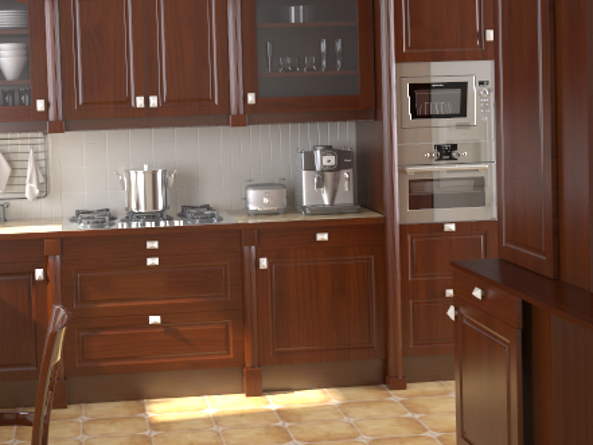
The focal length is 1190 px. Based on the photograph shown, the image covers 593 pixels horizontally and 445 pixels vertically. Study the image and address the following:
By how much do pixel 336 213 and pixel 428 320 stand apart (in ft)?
2.19

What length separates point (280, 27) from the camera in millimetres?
5580

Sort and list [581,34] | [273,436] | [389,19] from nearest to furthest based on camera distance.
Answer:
[581,34]
[273,436]
[389,19]

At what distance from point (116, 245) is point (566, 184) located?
239cm

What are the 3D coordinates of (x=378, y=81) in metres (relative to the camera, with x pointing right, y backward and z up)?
(0.39, -5.64, 0.67)

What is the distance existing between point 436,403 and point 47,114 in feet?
7.20

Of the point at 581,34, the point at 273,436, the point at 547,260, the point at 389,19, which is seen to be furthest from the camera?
the point at 389,19

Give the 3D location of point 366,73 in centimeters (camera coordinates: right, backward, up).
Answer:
(33, -567, 71)

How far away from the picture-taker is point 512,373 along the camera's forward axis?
3.74 meters

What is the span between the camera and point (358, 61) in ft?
18.6

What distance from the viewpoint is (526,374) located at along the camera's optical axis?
3808mm

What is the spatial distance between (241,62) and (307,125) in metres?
0.70

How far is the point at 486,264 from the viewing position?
4.18m

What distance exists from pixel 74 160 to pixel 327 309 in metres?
1.48

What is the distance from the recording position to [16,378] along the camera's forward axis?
5416mm

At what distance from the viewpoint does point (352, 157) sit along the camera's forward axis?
5.81 metres

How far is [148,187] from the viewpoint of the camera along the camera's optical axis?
5.61 metres

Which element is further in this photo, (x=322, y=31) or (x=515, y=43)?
(x=322, y=31)

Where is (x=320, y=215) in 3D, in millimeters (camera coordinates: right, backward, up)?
(113, -5698, 34)

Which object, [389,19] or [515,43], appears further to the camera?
[389,19]

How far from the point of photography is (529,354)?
3.78 metres

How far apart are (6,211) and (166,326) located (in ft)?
3.50
